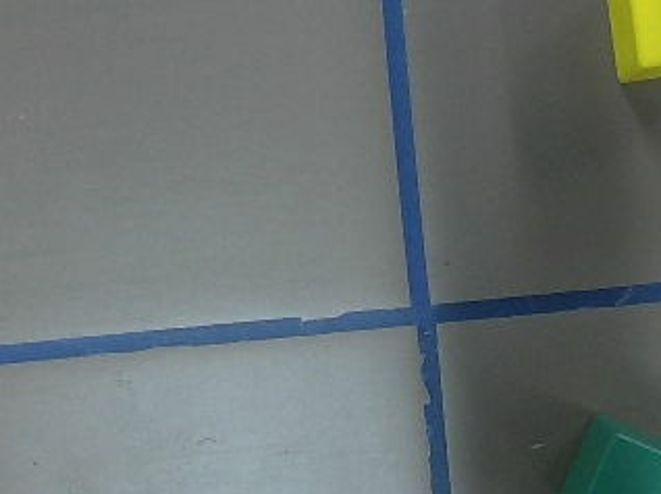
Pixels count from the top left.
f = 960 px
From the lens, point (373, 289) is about 0.492 metres away.
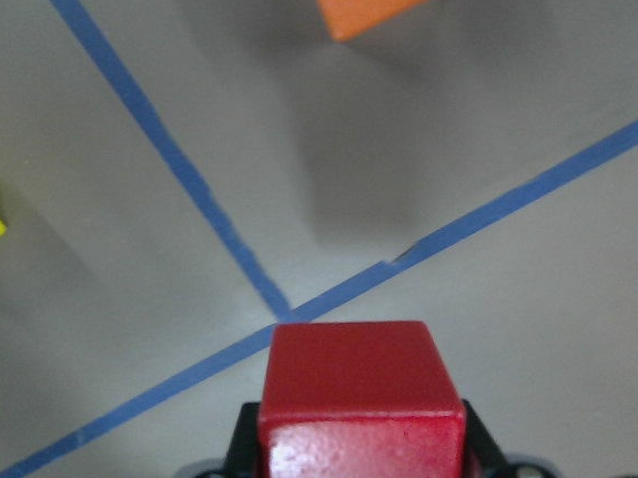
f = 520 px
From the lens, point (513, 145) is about 0.215 metres away.
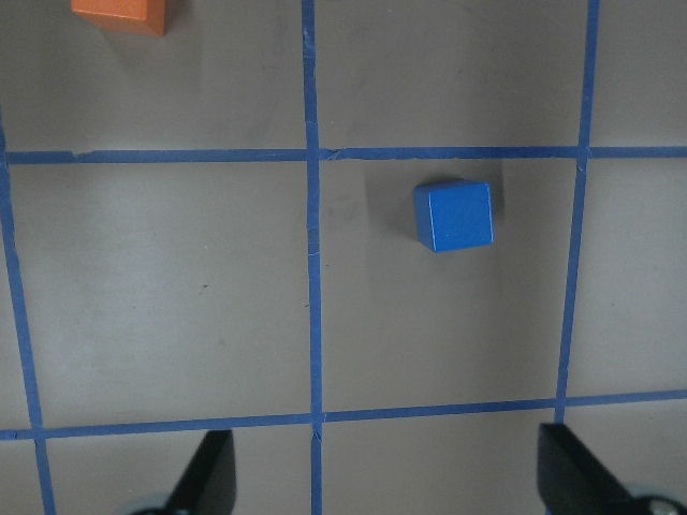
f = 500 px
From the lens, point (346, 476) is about 0.478 metres away.
